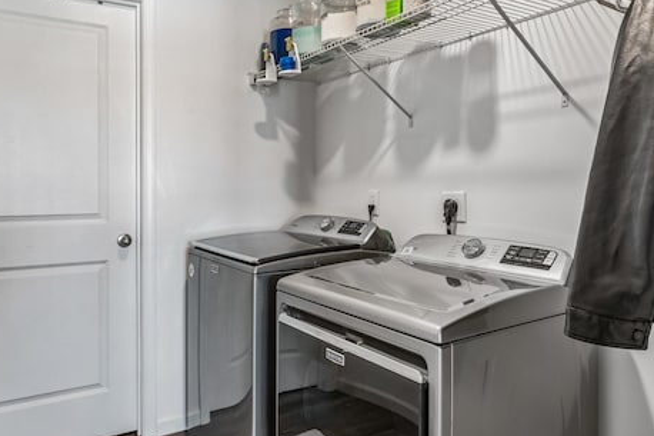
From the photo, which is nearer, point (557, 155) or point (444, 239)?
point (557, 155)

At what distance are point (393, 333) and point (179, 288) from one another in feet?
4.71

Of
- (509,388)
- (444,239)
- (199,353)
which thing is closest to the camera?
(509,388)

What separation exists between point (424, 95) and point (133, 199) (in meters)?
1.43

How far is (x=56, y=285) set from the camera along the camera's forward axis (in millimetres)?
2073

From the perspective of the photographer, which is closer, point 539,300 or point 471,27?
point 539,300

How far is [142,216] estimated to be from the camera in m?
2.23

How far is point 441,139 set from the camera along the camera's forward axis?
1903 mm

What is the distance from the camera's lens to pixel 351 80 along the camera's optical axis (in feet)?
7.82

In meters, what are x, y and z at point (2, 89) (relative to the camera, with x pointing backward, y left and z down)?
(-1.89, 1.38, -0.55)

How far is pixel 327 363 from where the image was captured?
4.61 ft

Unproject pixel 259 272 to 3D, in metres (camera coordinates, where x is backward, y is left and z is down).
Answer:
(-1.71, 0.25, 0.19)

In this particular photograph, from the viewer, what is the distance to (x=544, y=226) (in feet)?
5.10

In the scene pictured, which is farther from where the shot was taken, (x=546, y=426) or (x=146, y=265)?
(x=146, y=265)

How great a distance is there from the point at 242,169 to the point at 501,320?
1617 millimetres

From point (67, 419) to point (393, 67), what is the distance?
2.17 metres

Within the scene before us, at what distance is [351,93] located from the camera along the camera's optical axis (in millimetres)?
2387

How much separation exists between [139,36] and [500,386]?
2084 millimetres

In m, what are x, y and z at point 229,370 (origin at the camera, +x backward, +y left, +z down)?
(-1.88, 0.39, 0.60)

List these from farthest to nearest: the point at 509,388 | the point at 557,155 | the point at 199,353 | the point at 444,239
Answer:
the point at 199,353 > the point at 444,239 > the point at 557,155 > the point at 509,388

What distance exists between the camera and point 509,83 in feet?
5.37

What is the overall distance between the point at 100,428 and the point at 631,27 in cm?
247

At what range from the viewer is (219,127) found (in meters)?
2.37
